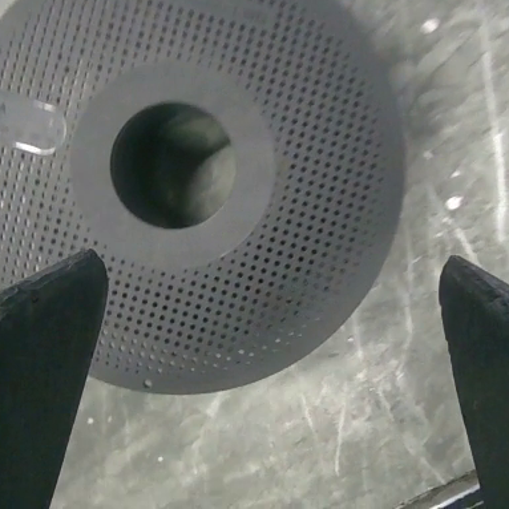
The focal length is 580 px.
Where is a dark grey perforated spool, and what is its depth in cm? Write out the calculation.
Position in the image: (177, 20)
Opposite edges: (7, 14), (355, 305)
Span in pixels = √((355 - 7)² + (305 - 14)²) = 454 px
True span ≈ 19.6 cm
Distance from the camera = focal length · true span / span in pixels = 580 · 19.6 / 454 = 25.0 cm
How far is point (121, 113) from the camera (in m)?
0.247
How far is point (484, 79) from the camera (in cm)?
30.4
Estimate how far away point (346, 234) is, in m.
0.243
